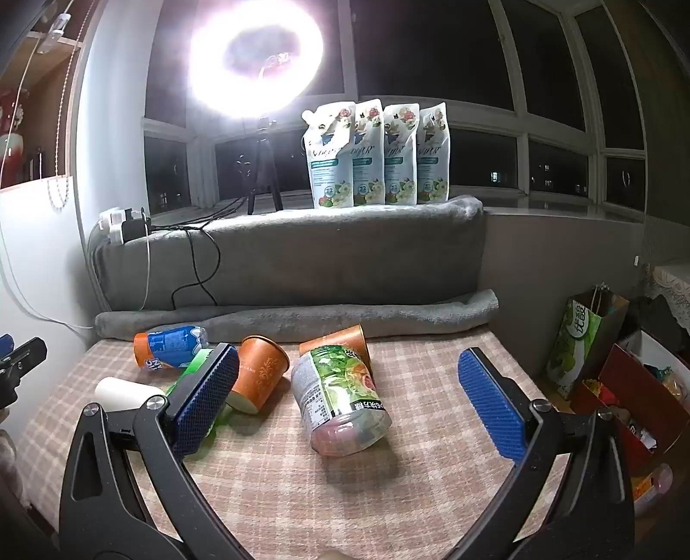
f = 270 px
**Question:** What depth does the camera see the surface at column 305, row 339 at in mm? Answer in JSON.
**Answer:** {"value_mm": 419}

**Question:** Distance from camera: which is greater, the surface at column 358, row 96 or the surface at column 418, row 114? Answer in JSON.
**Answer:** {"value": "surface at column 358, row 96"}

**Question:** Relative to the surface at column 367, row 395, how far back does the surface at column 485, row 291 sit in mm? Answer in JSON.
**Answer:** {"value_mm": 204}

